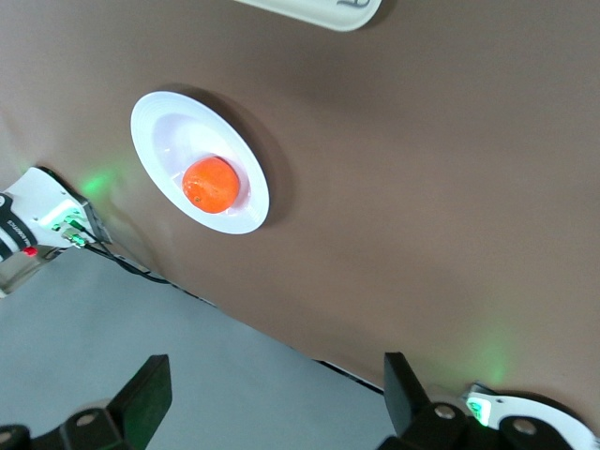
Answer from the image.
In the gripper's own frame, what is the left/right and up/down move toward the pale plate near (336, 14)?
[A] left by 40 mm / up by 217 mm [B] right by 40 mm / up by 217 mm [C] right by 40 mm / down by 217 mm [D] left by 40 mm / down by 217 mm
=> B
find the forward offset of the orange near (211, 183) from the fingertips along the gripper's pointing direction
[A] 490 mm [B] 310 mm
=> B
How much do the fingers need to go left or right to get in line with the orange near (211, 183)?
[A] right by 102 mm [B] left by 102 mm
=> B
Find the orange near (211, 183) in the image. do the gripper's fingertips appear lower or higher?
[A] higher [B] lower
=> B
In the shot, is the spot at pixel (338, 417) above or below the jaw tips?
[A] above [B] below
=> B
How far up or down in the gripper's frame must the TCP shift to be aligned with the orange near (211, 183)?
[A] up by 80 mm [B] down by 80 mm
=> A
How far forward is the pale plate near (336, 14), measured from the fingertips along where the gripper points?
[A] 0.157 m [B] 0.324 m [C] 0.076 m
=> A
